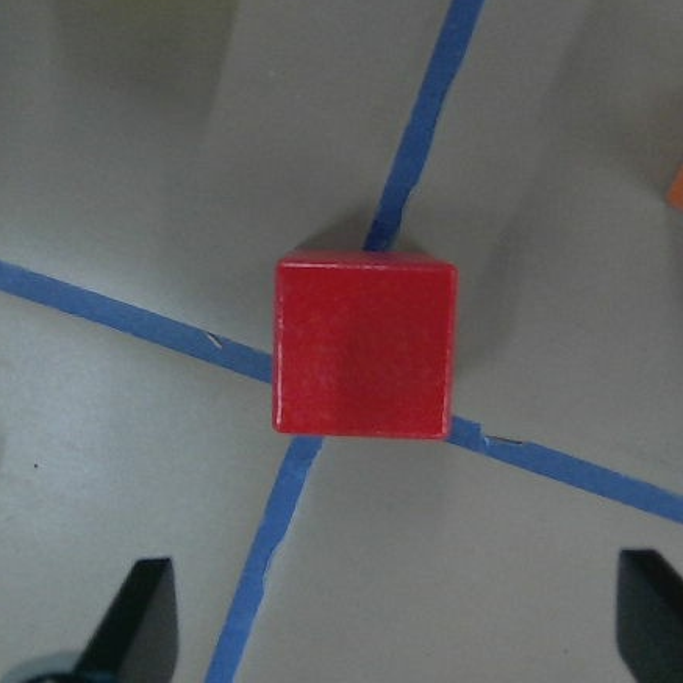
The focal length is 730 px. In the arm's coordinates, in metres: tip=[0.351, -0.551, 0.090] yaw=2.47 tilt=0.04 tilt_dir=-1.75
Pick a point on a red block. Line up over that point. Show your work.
Red block: at (363, 319)
Where the gripper would land: (377, 453)
Offset right in the image ≈ -0.005 m
Offset up in the image ≈ 0.051 m
Image right, in the arm's axes = (cos(yaw), sin(yaw)) = (cos(2.47), sin(2.47)) = (-0.783, 0.622)
Image up, in the arm's axes = (-sin(yaw), cos(yaw)) = (-0.622, -0.783)
Move = offset right · image right + offset up · image up = -0.005 · (-0.783, 0.622) + 0.051 · (-0.622, -0.783) = (-0.028, -0.043) m
New position = tip + move = (0.351, -0.551) + (-0.028, -0.043) = (0.323, -0.594) m
Distance to move = √((-0.028)² + (-0.043)²) = 0.051 m
Lined up to begin with (within 0.02 m)? 0.051 ≥ 0.02, so no
